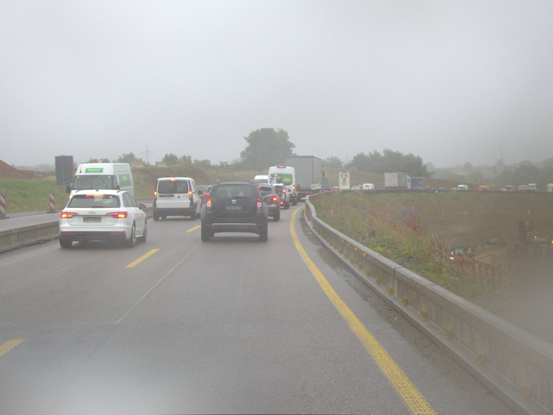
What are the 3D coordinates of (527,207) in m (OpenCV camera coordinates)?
(1.58, 0.00, 7.51)

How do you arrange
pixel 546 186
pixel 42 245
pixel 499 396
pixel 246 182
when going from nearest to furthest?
pixel 546 186 < pixel 499 396 < pixel 42 245 < pixel 246 182

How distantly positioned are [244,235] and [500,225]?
23576mm

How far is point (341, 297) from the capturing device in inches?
635

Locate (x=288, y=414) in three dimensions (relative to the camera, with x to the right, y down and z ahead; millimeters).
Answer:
(78, 1370, 7901)

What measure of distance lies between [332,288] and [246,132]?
13877 millimetres

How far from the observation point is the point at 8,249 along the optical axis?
26828 mm

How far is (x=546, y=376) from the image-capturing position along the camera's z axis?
737 cm

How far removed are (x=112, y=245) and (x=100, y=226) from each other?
541 millimetres

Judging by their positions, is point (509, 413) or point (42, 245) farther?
point (42, 245)

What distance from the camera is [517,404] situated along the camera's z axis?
7664 millimetres

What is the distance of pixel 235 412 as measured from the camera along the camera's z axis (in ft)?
26.4

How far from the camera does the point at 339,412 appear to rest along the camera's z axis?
26.6ft

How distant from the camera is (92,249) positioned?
2753 cm

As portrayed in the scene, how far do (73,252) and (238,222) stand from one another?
517cm

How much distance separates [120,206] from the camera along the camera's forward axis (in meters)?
27.6

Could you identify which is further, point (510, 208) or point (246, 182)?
point (246, 182)

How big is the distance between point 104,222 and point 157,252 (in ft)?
6.24

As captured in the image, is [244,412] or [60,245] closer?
[244,412]

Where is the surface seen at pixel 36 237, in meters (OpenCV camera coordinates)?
(-6.01, 0.75, 29.55)

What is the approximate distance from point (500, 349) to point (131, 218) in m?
20.5

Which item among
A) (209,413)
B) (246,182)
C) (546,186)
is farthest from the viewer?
(246,182)

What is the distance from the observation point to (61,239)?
32.4 m
